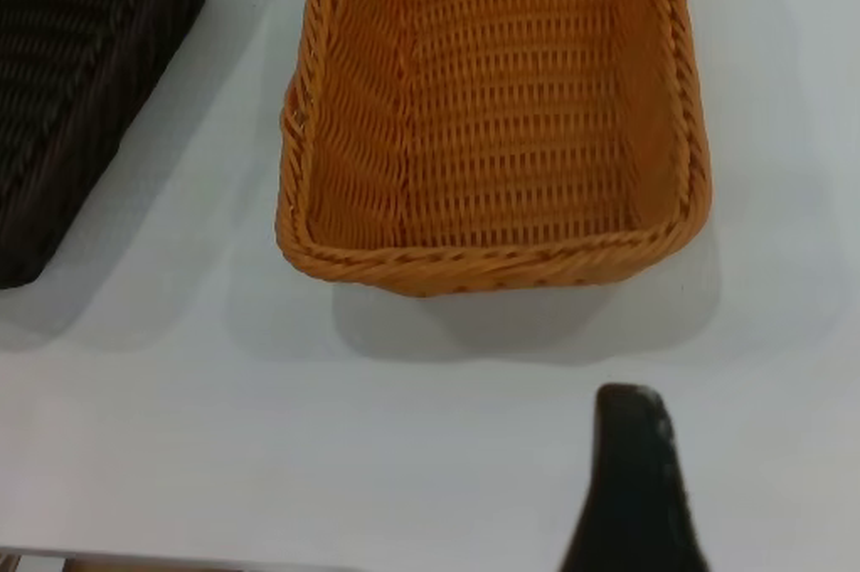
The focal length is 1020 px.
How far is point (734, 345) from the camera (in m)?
0.483
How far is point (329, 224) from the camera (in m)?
0.474
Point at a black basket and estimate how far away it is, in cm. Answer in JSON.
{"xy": [61, 17], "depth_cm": 64.1}
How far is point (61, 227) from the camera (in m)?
0.560
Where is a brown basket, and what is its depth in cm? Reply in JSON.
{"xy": [497, 51], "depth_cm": 57.9}
